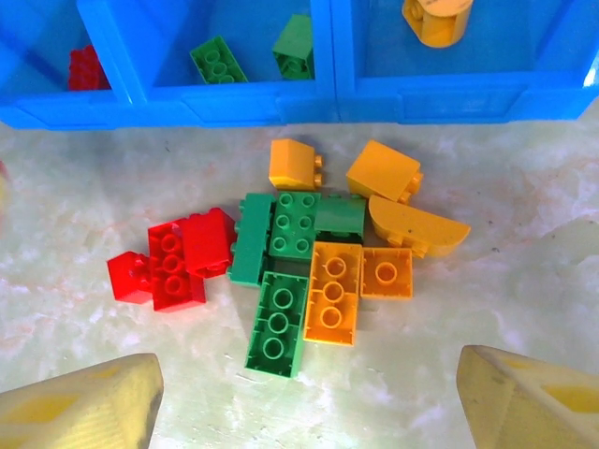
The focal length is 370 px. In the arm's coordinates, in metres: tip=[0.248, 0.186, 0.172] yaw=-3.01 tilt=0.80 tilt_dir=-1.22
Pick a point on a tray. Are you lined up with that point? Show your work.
Tray: at (234, 105)
Going straight down, the gripper lands at: (362, 358)
Offset right in the picture ~ -0.073 m
Offset up in the picture ~ 0.174 m
Picture right, in the arm's axes = (cos(yaw), sin(yaw)) = (cos(-3.01), sin(-3.01)) = (-0.991, -0.131)
Picture up, in the arm's axes = (-sin(yaw), cos(yaw)) = (0.131, -0.991)
Move = offset right * picture right + offset up * picture up = -0.073 * (-0.991, -0.131) + 0.174 * (0.131, -0.991) = (0.095, -0.163) m
New position = tip + move = (0.248, 0.186) + (0.095, -0.163) = (0.343, 0.023) m
Distance to move = sqrt(0.095**2 + (-0.163)**2) = 0.189 m
Lined up (within 0.02 m)? 0.189 >= 0.02, so no
